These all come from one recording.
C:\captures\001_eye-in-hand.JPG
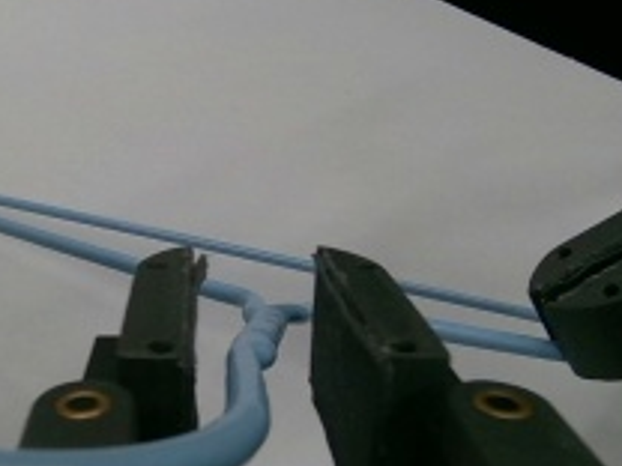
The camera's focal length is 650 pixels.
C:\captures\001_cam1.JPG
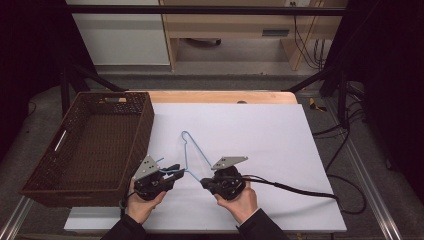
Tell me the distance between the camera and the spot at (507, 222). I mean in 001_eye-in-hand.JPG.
~32.9 cm
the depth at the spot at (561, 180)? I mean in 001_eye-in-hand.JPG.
~37.2 cm
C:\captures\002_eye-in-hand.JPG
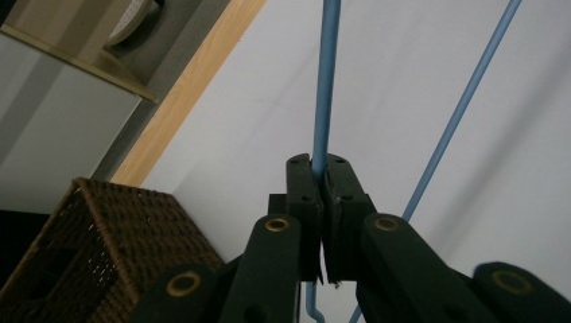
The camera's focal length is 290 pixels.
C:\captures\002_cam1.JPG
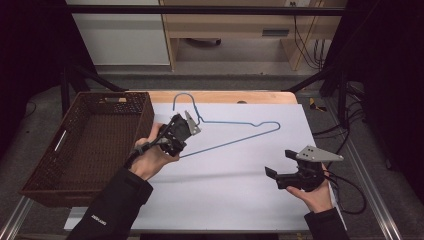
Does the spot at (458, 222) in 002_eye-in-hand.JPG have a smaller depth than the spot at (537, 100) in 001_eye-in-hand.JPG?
Yes
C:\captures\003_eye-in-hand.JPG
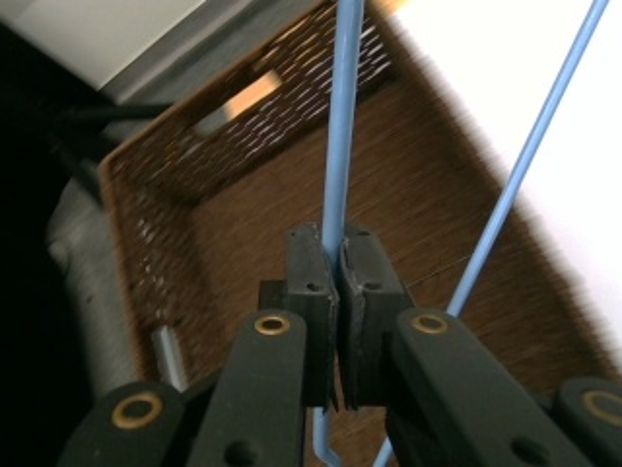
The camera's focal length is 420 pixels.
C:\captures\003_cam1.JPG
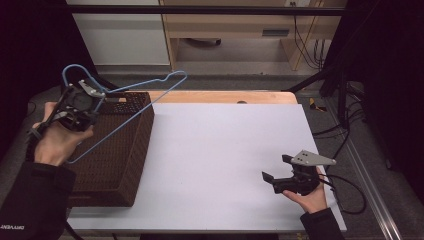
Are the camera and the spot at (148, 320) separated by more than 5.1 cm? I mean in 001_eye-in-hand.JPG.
Yes
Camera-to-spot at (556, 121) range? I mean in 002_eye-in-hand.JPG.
~21.7 cm
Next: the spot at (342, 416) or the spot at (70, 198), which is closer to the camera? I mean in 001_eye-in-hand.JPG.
The spot at (342, 416)
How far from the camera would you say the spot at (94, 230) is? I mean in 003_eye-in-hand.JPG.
~135.6 cm
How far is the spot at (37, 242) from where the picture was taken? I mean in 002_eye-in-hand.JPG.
~30.3 cm
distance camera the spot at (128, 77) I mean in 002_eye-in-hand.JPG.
~145.3 cm
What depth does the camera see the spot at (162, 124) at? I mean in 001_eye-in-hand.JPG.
~32.0 cm
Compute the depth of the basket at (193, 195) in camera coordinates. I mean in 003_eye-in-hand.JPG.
~42.9 cm
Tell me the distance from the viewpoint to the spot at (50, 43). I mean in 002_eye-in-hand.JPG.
~103.8 cm
